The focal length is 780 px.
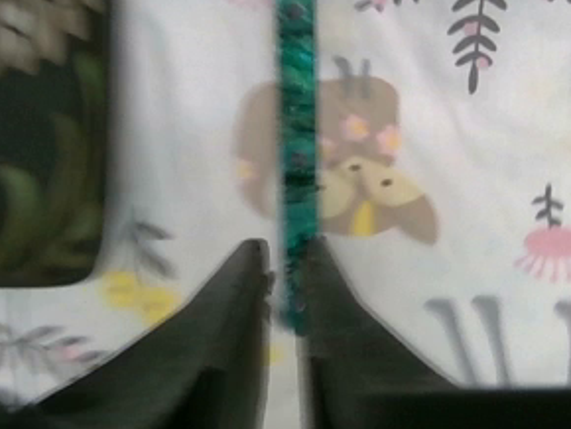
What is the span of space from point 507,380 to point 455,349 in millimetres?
19

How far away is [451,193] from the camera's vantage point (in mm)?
244

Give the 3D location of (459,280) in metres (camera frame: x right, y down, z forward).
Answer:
(0.056, 0.021, 0.249)

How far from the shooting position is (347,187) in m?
0.25

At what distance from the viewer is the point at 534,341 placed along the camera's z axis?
0.25 m

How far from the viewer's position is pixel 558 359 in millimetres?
248

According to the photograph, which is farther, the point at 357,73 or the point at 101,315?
the point at 101,315

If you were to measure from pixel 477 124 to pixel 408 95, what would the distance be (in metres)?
0.02

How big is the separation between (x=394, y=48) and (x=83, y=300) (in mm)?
137

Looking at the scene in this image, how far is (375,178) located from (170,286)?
79 mm

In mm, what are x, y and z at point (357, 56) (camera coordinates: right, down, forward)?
(23, -50, 241)

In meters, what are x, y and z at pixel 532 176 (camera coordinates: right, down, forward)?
(0.077, -0.012, 0.239)

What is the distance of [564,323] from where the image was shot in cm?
24.6

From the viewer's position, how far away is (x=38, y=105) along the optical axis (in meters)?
0.26

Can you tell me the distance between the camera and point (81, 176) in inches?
9.83

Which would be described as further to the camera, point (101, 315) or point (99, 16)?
point (101, 315)

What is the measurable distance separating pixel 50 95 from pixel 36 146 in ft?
0.06

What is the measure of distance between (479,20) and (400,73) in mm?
29

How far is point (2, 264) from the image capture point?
25.9 centimetres

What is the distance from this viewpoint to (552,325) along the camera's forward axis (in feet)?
0.81

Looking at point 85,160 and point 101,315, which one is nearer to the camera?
point 85,160
